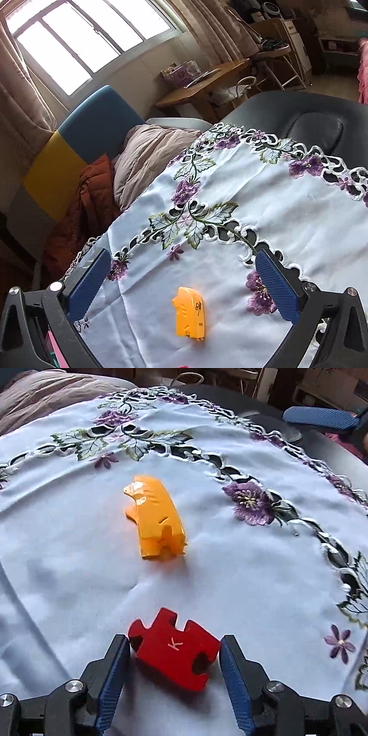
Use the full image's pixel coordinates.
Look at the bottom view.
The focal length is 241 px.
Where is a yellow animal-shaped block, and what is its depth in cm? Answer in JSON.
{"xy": [155, 516], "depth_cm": 14.8}
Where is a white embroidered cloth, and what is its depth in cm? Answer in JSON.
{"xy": [43, 557], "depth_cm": 14.6}
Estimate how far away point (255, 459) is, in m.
0.250
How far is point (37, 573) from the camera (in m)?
0.139
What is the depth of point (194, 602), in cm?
14.2
